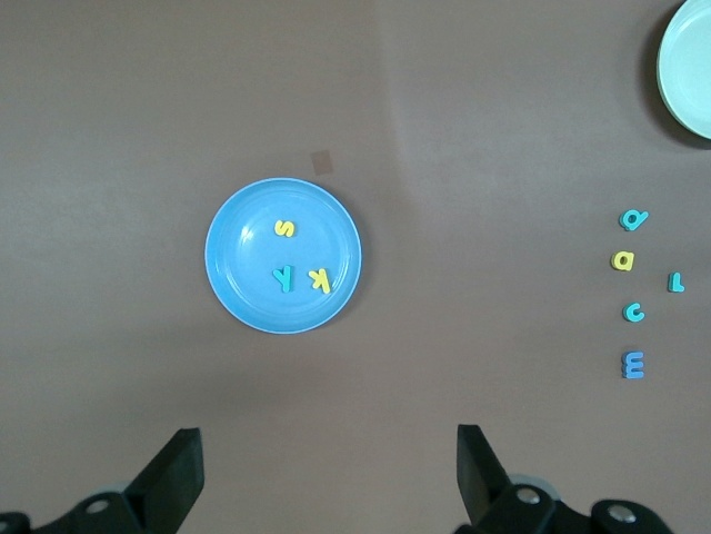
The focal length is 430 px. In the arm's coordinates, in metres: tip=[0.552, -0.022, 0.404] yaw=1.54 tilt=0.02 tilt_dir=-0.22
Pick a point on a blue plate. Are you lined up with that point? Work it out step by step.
Blue plate: pixel (260, 256)
Where the gripper would land: (352, 289)
Gap right in the picture ≈ -0.119 m
Gap up in the picture ≈ 0.042 m
Picture right, in the arm's axes = (cos(yaw), sin(yaw)) = (cos(1.54), sin(1.54)) = (0.031, 1.000)
Picture up, in the arm's axes = (-sin(yaw), cos(yaw)) = (-1.000, 0.031)
Move = gap right × picture right + gap up × picture up = -0.119 × (0.031, 1.000) + 0.042 × (-1.000, 0.031) = (-0.046, -0.118) m
Target = tip + move = (0.552, -0.022) + (-0.046, -0.118) = (0.506, -0.140) m
Distance to move = √((-0.046)² + (-0.118)²) = 0.127 m
Lined up (within 0.02 m)? 0.127 ≥ 0.02, so no
